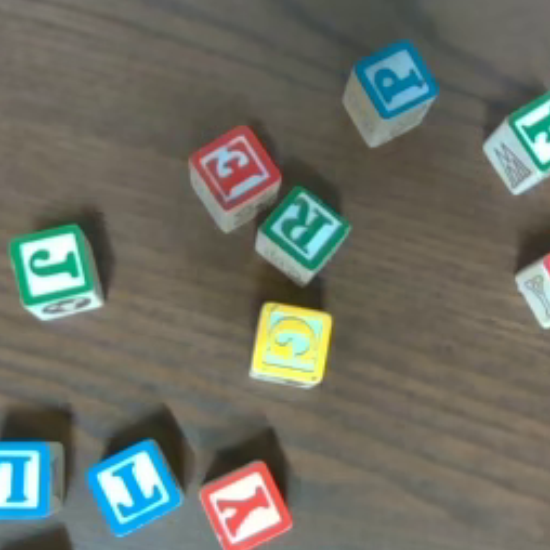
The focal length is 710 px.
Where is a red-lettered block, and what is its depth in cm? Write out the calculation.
Location: (245, 505)
Edge pixels: (230, 475), (261, 544)
Size in the image = √((261 − 230)² + (544 − 475)²) = 76 px
Actual size ≈ 3.1 cm
Depth = focal length × actual size ÷ size in the image = 710 × 3.1 ÷ 76 = 29.0 cm
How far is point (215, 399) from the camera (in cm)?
32.0
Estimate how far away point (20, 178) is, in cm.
32.3
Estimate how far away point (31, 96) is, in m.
0.33
